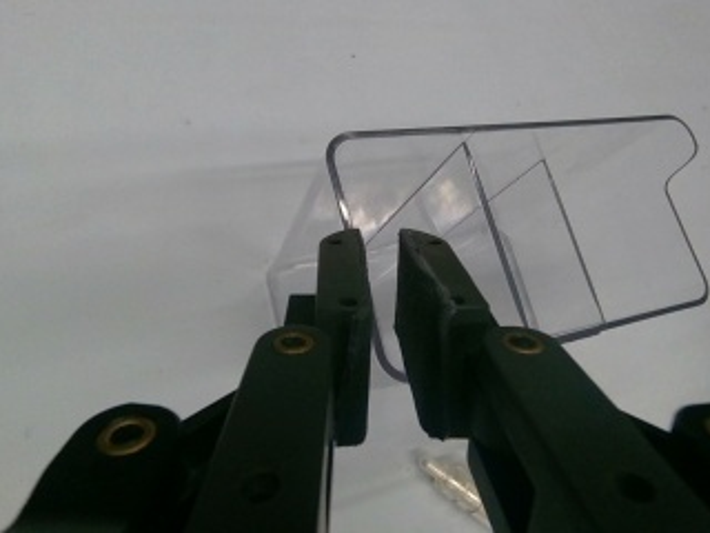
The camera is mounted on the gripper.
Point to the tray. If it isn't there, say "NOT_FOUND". 529,223
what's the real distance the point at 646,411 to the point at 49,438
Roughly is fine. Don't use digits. two hundred seventy millimetres
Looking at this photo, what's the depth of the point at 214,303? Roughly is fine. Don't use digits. one hundred ninety-six millimetres
